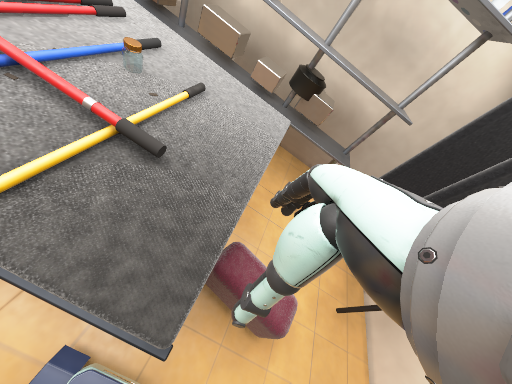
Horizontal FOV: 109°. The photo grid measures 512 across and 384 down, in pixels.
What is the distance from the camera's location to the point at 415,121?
5.575ft

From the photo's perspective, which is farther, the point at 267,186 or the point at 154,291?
the point at 267,186

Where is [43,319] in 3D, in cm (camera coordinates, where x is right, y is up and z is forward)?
(-87.1, -52.3, 75.3)

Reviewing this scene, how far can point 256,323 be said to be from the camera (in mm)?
928

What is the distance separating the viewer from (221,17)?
4.236 feet

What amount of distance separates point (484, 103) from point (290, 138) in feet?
5.257

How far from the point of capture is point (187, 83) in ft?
2.805

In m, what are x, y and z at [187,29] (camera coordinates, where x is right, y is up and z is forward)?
(-0.561, 1.332, 1.504)

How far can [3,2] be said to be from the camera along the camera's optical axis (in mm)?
574

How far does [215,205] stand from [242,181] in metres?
0.158

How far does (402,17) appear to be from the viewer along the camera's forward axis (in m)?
1.331

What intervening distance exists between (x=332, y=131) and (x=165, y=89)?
1752 millimetres

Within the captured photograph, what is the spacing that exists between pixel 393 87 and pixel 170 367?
2462 mm

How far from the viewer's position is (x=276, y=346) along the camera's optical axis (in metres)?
1.108

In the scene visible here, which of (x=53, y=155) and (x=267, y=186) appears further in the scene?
(x=267, y=186)

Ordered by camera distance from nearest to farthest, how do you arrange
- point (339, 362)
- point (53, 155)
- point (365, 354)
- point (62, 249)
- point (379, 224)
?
point (379, 224) < point (62, 249) < point (53, 155) < point (339, 362) < point (365, 354)

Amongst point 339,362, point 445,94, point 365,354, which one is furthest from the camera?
point 445,94

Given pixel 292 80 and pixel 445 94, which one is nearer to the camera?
pixel 292 80

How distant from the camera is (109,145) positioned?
520 mm

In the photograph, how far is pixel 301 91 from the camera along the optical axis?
1385mm

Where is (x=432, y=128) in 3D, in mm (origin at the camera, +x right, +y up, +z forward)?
(1625, 585, 1690)

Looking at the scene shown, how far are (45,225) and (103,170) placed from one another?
6.53 inches

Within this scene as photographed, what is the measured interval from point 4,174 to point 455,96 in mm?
2528
